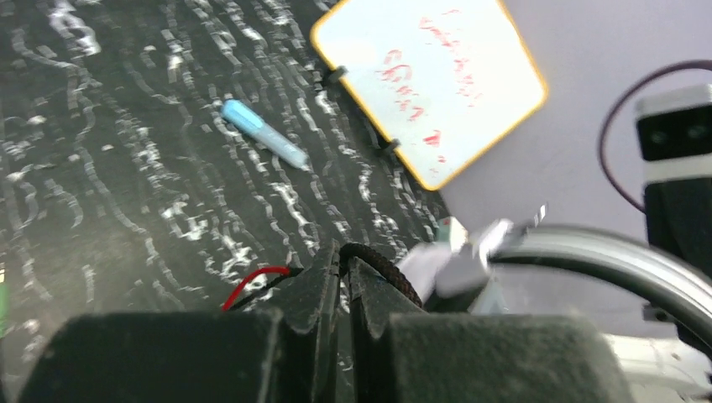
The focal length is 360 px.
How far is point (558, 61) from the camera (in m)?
0.628
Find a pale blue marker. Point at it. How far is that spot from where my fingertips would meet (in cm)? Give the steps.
Where the fingertips would meet: at (343, 248), depth ≈ 14.9 cm
Pale blue marker: at (238, 113), depth ≈ 41.0 cm
Forward = object depth − fingertip depth = 41.0 − 14.9 = 26.1 cm
Right of the fingertips ≈ -12.3 cm
Down from the fingertips ≈ -12.1 cm
Distance = √(forward² + right² + down²) = √(26.1² + (-12.3)² + (-12.1)²) = 31.3 cm
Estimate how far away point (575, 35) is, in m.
0.604
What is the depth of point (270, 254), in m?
0.402
